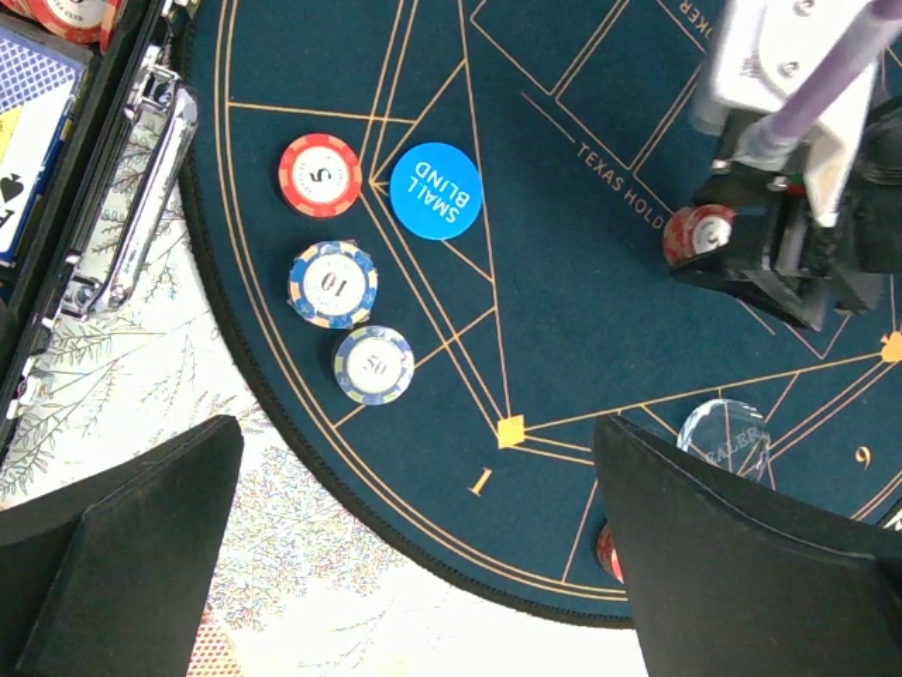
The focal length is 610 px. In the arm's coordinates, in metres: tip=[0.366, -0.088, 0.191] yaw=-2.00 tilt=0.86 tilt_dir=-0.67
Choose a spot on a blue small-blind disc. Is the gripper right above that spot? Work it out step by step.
Blue small-blind disc: pixel (436, 186)
Going straight down, the gripper lands at: (341, 368)
Gap right in the picture ≈ 0.051 m
Gap up in the picture ≈ 0.093 m
Picture right, in the arm's axes = (cos(yaw), sin(yaw)) = (cos(-2.00), sin(-2.00)) = (-0.416, -0.909)
Picture up, in the arm's axes = (-sin(yaw), cos(yaw)) = (0.909, -0.416)
Move = gap right × picture right + gap up × picture up = 0.051 × (-0.416, -0.909) + 0.093 × (0.909, -0.416) = (0.063, -0.085) m
Goal = tip + move = (0.366, -0.088) + (0.063, -0.085) = (0.429, -0.173) m
Length of the move = √(0.063² + (-0.085)²) = 0.106 m
Lined up (within 0.02 m)? 0.106 ≥ 0.02, so no
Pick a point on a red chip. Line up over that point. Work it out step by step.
Red chip: pixel (319, 175)
Going straight down, the gripper lands at: (341, 368)
Gap right in the picture ≈ -0.010 m
Gap up in the picture ≈ 0.093 m
Picture right, in the arm's axes = (cos(yaw), sin(yaw)) = (cos(-2.00), sin(-2.00)) = (-0.416, -0.909)
Picture up, in the arm's axes = (-sin(yaw), cos(yaw)) = (0.909, -0.416)
Move = gap right × picture right + gap up × picture up = -0.010 × (-0.416, -0.909) + 0.093 × (0.909, -0.416) = (0.089, -0.030) m
Goal = tip + move = (0.366, -0.088) + (0.089, -0.030) = (0.455, -0.118) m
Length of the move = √(0.089² + (-0.030)²) = 0.094 m
Lined up before moving (within 0.02 m)? 0.094 ≥ 0.02, so no
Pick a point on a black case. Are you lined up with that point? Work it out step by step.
Black case: pixel (133, 88)
Going straight down, the gripper lands at: (341, 368)
Gap right in the picture ≈ -0.088 m
Gap up in the picture ≈ 0.121 m
Picture right, in the arm's axes = (cos(yaw), sin(yaw)) = (cos(-2.00), sin(-2.00)) = (-0.416, -0.909)
Picture up, in the arm's axes = (-sin(yaw), cos(yaw)) = (0.909, -0.416)
Move = gap right × picture right + gap up × picture up = -0.088 × (-0.416, -0.909) + 0.121 × (0.909, -0.416) = (0.147, 0.030) m
Goal = tip + move = (0.366, -0.088) + (0.147, 0.030) = (0.513, -0.058) m
Length of the move = √(0.147² + 0.030²) = 0.150 m
Lined up (within 0.02 m)? 0.150 ≥ 0.02, so no
